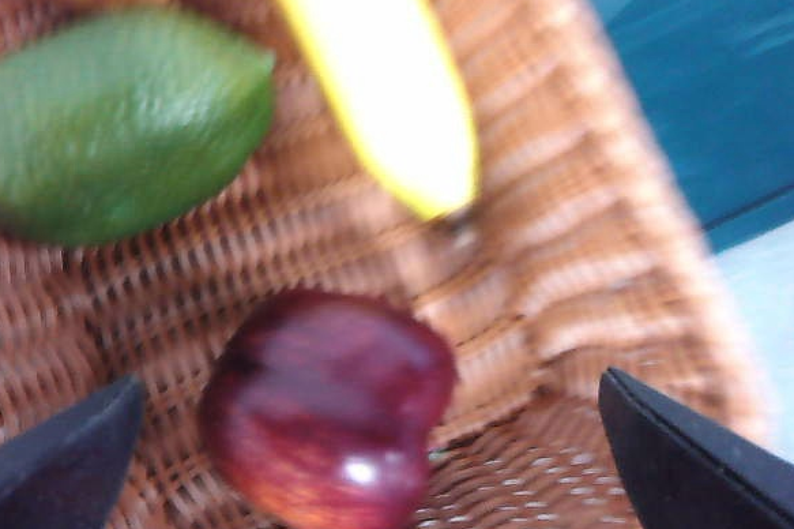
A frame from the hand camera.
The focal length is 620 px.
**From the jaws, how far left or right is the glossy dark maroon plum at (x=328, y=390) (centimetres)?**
Left 1.2 centimetres.

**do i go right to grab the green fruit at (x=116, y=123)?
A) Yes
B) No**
B) No

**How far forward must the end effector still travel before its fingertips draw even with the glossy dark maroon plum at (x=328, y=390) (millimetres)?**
20 millimetres.

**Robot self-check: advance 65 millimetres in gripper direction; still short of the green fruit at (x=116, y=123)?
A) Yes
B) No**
B) No

